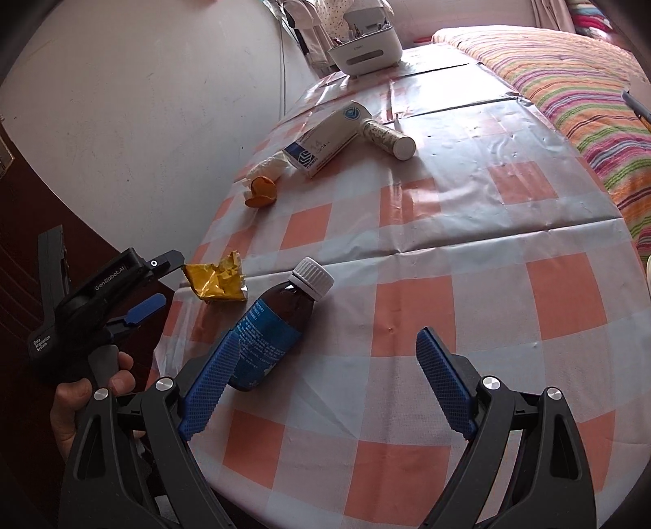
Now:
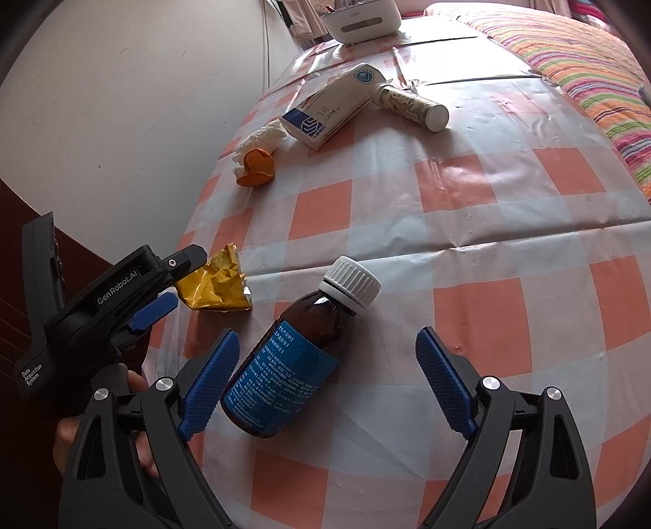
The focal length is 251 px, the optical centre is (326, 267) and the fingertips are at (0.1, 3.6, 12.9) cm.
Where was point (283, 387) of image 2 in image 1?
[254, 345]
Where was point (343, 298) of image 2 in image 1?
[305, 287]
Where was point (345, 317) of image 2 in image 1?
[305, 301]
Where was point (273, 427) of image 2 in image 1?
[246, 381]
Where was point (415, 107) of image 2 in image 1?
[386, 140]
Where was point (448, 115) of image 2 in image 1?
[414, 145]
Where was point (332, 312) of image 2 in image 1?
[295, 296]
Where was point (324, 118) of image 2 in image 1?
[316, 151]
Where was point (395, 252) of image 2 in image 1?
[353, 258]
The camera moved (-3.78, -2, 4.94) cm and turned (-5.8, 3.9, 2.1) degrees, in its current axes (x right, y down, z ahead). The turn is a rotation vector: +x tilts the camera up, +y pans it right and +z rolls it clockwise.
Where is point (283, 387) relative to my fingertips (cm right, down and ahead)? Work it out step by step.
Match in image 1: (254, 345)
Lens distortion: small
With the camera's turn undone = (254, 345) rotated by (5.8, -3.9, -2.1) degrees = (240, 322)
Parallax in y = 322 - 387 = -65 px
Pixels from centre = 322 - 267 = 55 px
Depth = (focal length * move down - pixels from centre * move ahead) / parallax = (251 * (-2) - 55 * 4.94) / (-65) = (-502 - 271.7) / (-65) = -773.7 / (-65) = 11.9 cm
Right of the camera ~ -2.3 cm
Down from the camera ~ 6.3 cm
From the fingertips = (right, down, depth) - fingertips = (-2.3, 6.3, 11.9) - (0.1, 3.6, 12.9) = (-2.4, 2.7, -1.0) cm
Would closing now pinch that exact spot? no
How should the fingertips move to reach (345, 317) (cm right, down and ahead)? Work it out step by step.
Match in image 1: (305, 301)
Lens distortion: small
With the camera's turn undone = (305, 301) rotated by (5.8, -3.9, -2.1) degrees = (289, 277)
Parallax in x = 289 - 345 = -56 px
Pixels from centre = 289 - 326 = -37 px
Depth = (focal length * move right - pixels from centre * move ahead) / parallax = (251 * (-3.78) - (-37) * 4.94) / (-56) = (-948.78 - (-182.78)) / (-56) = -766 / (-56) = 13.7 cm
Right of the camera = (x - centre x) * depth / focal length = (345 - 326) * 13.7 / 251 = 1.0 cm
Down from the camera = (y - centre y) * depth / focal length = (317 - 267) * 13.7 / 251 = 2.7 cm
From the fingertips = (right, down, depth) - fingertips = (1.0, 2.7, 13.7) - (0.1, 3.6, 12.9) = (0.9, -0.9, 0.8) cm
Would closing now pinch that exact spot? maybe
